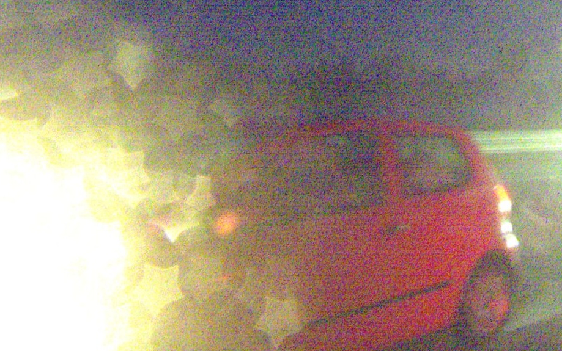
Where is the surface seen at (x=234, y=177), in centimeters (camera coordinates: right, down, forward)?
(-30, 0, 412)

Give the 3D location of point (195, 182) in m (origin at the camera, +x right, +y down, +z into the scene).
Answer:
(-0.55, 0.04, 4.16)

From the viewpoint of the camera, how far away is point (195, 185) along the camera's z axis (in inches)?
163

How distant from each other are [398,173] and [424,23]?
1812mm

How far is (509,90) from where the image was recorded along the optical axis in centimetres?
111

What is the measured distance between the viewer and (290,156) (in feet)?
11.6

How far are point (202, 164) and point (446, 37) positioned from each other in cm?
219

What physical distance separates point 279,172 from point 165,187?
0.97 metres

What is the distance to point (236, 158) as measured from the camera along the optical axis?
4251 mm

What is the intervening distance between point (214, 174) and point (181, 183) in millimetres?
223

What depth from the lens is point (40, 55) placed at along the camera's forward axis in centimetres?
730

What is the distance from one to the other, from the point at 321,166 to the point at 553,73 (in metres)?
2.24

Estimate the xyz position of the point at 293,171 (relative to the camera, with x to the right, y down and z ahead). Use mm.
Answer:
(75, -27, 3531)

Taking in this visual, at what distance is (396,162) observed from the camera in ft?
12.7

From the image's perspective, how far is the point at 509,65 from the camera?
129cm

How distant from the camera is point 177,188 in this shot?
4195mm

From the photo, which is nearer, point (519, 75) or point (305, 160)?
point (519, 75)

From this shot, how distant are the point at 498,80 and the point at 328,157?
6.87ft

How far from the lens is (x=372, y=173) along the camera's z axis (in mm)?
4066
